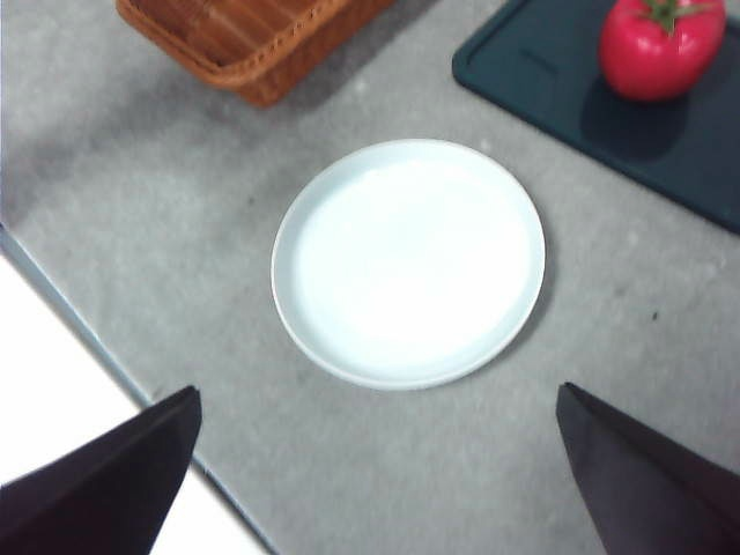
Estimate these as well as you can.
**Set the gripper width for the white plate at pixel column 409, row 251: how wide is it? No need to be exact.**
185 mm

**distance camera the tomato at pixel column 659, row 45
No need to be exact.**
335 mm

